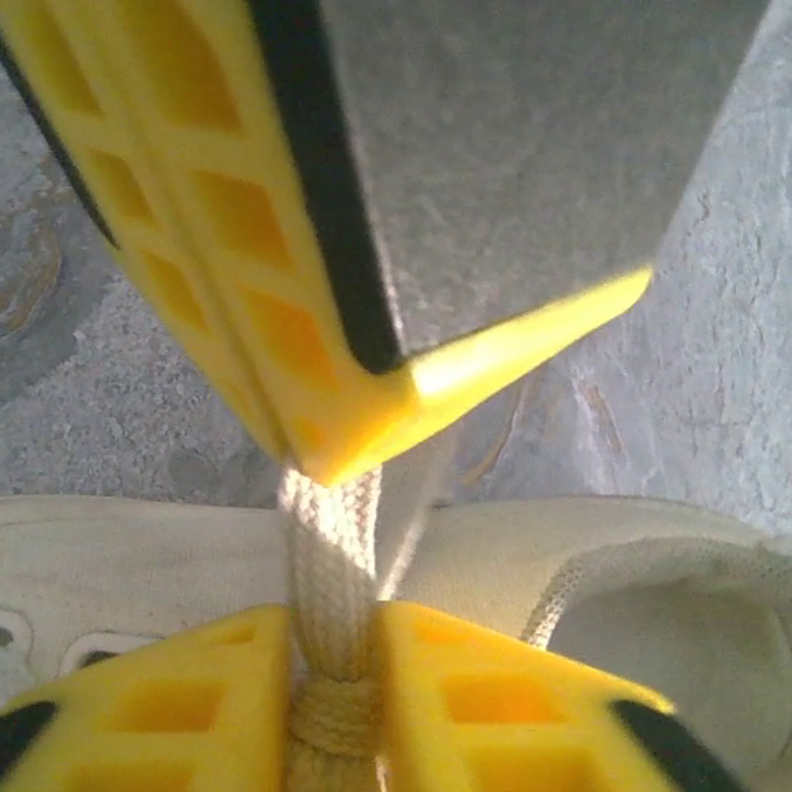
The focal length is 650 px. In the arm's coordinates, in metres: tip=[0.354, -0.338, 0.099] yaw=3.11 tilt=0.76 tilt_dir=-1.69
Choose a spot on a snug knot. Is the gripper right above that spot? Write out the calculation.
Snug knot: pixel (334, 713)
Spot straight below the gripper: (334, 640)
Gap right in the image ≈ -0.001 m
Gap up in the image ≈ -0.008 m
Image right, in the arm's axes = (cos(yaw), sin(yaw)) = (cos(3.11), sin(3.11)) = (-1.000, 0.032)
Image up, in the arm's axes = (-sin(yaw), cos(yaw)) = (-0.032, -1.000)
Move = gap right × image right + gap up × image up = -0.001 × (-1.000, 0.032) + (-0.008) × (-0.032, -1.000) = (0.001, 0.008) m
New position = tip + move = (0.354, -0.338) + (0.001, 0.008) = (0.355, -0.330) m
Distance to move = √(0.001² + 0.008²) = 0.008 m
Lined up (within 0.02 m)? 0.008 < 0.02, so yes
